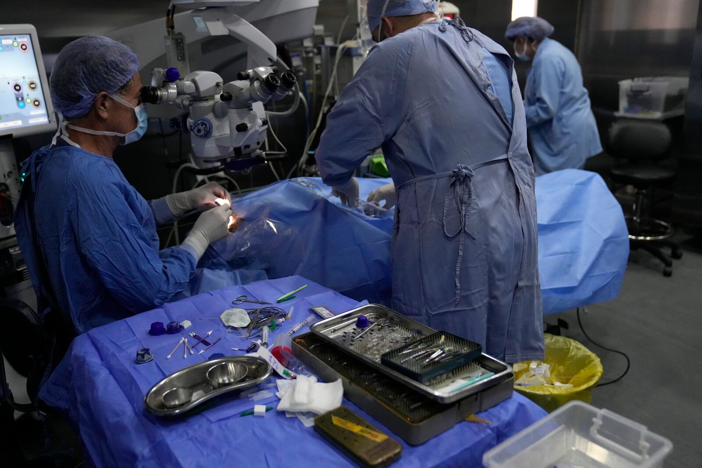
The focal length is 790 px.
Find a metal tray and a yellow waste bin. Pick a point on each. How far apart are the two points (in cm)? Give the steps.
Metal tray: pixel (395, 394), depth ~ 156.7 cm
Yellow waste bin: pixel (562, 372), depth ~ 275.7 cm
Gap in the image plane ~ 66.7 cm
Depth gap = 275.7 - 156.7 = 119.0 cm
Distance = sqrt(gap in the image plane**2 + depth gap**2) = sqrt(66.7**2 + 119.0**2) = 136.4 cm
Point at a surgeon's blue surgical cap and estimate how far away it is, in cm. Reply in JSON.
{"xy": [89, 73], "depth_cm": 206.9}
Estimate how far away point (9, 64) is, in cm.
254.8
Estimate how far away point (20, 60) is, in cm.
257.4
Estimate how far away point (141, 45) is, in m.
2.645
